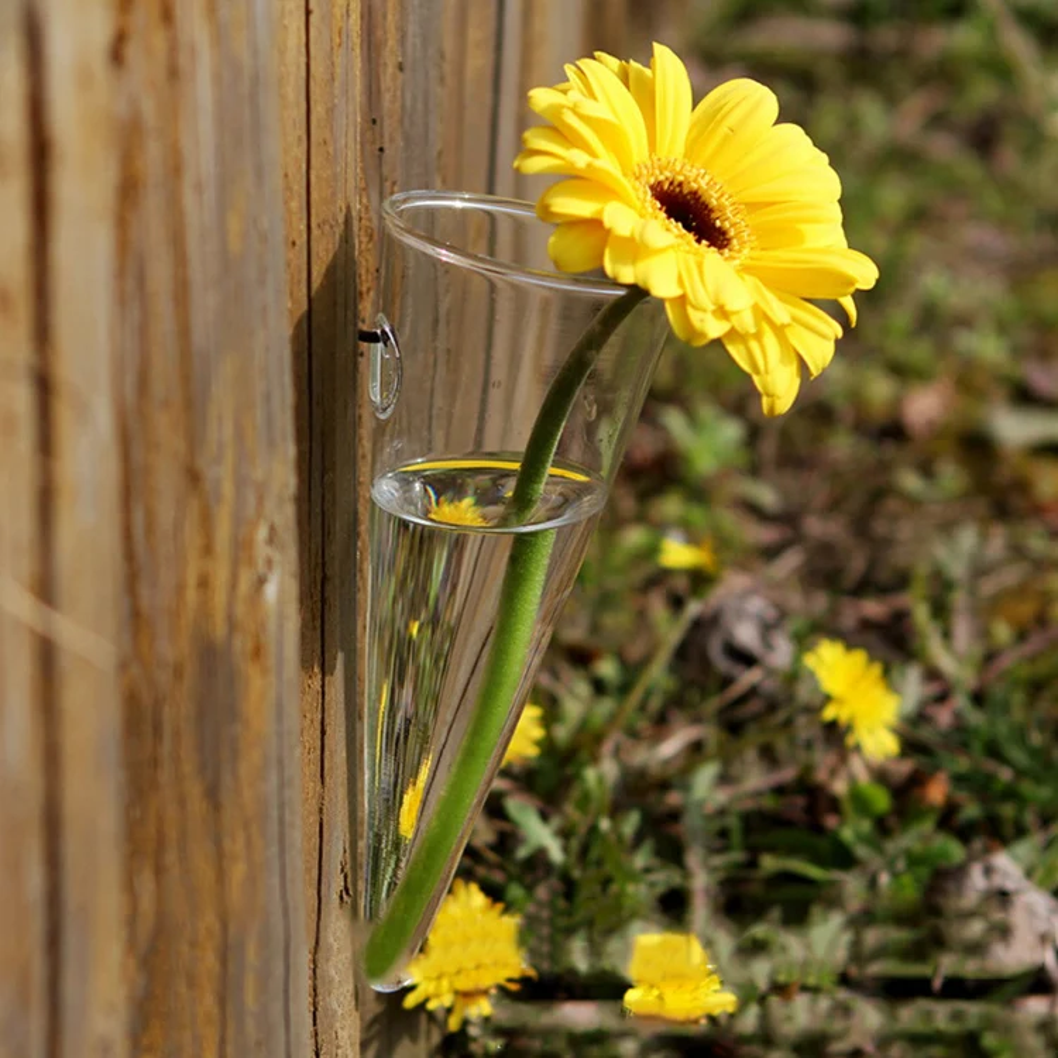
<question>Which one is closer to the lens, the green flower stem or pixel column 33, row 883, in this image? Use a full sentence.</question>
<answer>When the green flower stem and pixel column 33, row 883 are compared by distance to the camera, the closer is pixel column 33, row 883.</answer>
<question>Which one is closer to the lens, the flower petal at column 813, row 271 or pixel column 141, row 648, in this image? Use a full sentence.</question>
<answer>When the flower petal at column 813, row 271 and pixel column 141, row 648 are compared by distance to the camera, the closer is pixel column 141, row 648.</answer>
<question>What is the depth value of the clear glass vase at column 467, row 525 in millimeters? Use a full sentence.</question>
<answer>The camera is separated from the clear glass vase at column 467, row 525 by 565mm.</answer>
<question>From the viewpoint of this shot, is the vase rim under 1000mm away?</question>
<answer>yes</answer>
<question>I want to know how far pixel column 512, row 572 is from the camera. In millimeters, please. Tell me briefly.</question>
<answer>The depth of pixel column 512, row 572 is 570mm.</answer>
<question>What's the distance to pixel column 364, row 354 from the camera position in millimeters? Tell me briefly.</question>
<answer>Pixel column 364, row 354 appears at a camera distance of 592mm.</answer>
